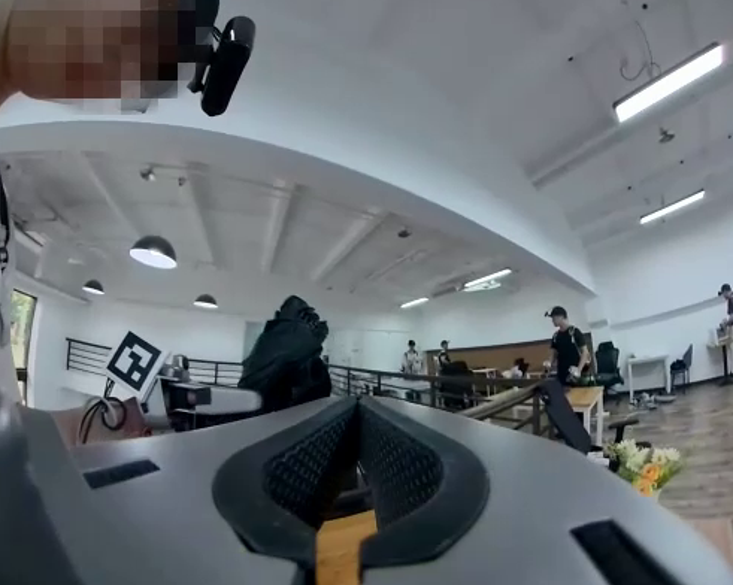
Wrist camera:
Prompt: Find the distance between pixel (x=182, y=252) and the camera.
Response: About 15.5 feet.

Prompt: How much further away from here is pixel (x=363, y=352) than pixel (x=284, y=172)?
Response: About 19.4 feet.

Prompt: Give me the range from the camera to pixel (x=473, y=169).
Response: About 5.7 feet.

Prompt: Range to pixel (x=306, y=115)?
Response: About 3.2 feet.

